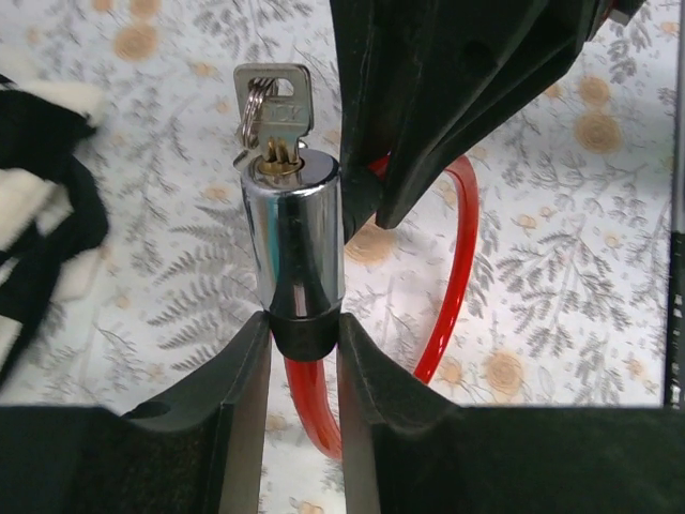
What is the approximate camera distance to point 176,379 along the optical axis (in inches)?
12.51

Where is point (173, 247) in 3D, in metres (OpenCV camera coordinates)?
(-0.129, -0.007, 0.344)

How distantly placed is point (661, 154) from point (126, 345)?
0.453 meters

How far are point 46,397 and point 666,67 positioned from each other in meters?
0.572

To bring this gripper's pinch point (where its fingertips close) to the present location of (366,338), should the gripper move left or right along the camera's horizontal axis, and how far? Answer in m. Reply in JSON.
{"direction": "right", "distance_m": 0.018}

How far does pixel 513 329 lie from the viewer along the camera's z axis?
34.7 cm

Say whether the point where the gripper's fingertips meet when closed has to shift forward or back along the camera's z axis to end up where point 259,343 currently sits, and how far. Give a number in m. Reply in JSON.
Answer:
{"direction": "back", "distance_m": 0.037}

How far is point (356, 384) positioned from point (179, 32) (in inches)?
16.10

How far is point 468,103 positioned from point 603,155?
1.119 ft

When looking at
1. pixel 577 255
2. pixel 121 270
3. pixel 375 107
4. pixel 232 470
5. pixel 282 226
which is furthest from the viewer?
pixel 577 255

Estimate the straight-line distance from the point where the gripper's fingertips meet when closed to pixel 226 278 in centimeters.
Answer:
20.6

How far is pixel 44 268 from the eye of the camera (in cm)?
28.9

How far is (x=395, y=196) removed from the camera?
0.150m

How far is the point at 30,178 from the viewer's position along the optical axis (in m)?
0.292

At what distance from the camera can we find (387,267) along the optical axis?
353 mm

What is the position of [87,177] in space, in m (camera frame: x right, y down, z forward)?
(-0.183, -0.057, 0.318)

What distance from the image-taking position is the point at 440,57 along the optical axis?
0.342ft

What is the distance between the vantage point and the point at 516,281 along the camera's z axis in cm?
35.8

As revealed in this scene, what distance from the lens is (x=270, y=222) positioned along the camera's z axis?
109mm

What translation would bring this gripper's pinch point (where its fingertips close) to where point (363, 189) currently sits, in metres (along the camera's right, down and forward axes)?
(0.018, -0.042, 0.000)

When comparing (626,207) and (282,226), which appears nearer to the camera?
(282,226)

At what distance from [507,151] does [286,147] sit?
322 millimetres

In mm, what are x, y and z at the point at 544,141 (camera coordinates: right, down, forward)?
(167, -96, 394)

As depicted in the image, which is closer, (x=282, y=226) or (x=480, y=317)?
(x=282, y=226)

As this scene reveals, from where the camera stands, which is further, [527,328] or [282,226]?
[527,328]

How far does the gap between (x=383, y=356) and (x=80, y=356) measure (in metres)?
0.294

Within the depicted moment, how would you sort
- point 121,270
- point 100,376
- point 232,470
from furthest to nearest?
point 121,270
point 100,376
point 232,470
